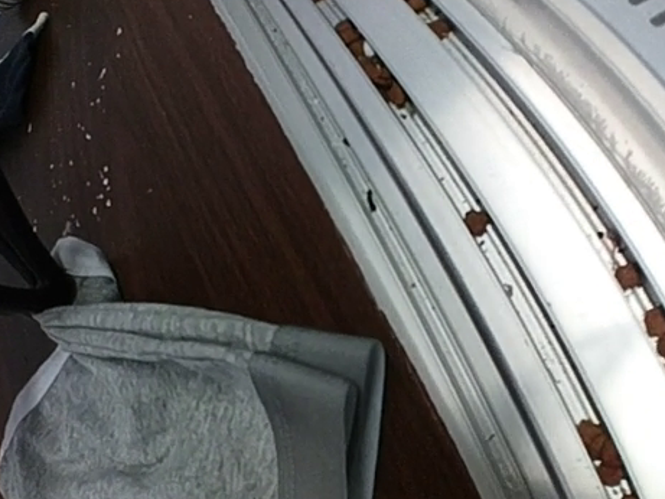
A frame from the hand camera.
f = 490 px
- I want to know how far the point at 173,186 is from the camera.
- About 0.216 meters from the camera.
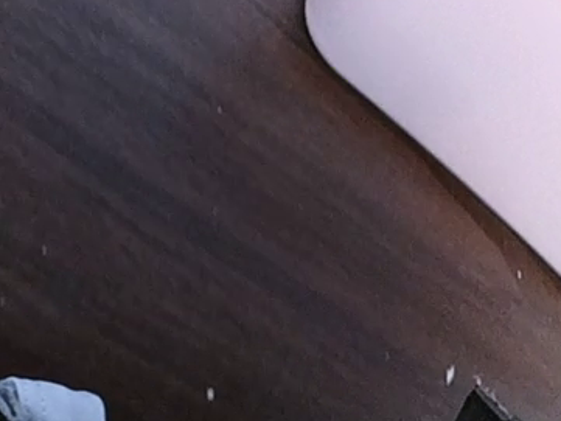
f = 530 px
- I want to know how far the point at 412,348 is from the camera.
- About 0.153 meters from the camera.
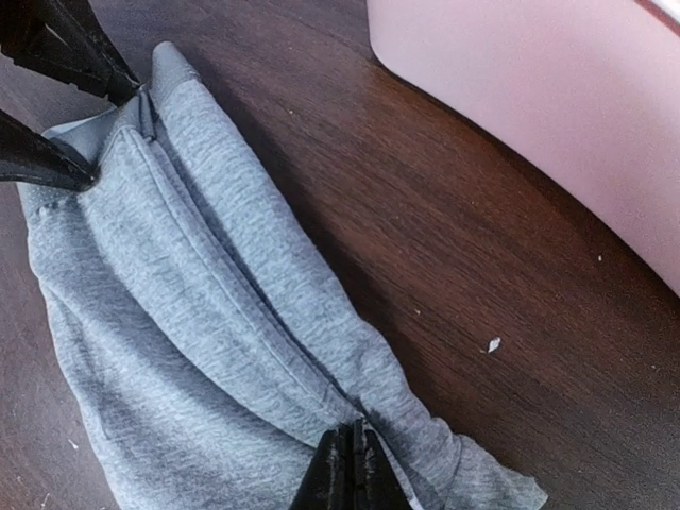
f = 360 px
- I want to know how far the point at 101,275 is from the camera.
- About 0.100 meters from the camera.
